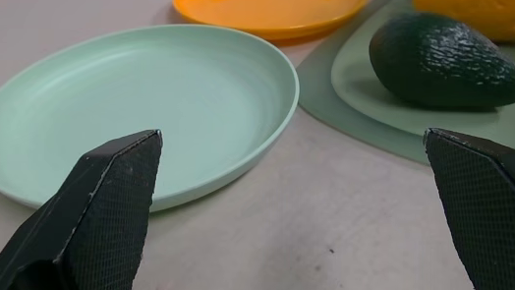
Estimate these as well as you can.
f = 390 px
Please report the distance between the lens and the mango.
Approx. 0.270 m.
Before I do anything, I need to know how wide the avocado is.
Approx. 0.054 m.
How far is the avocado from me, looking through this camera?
Approx. 0.217 m.
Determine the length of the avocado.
Approx. 0.078 m.
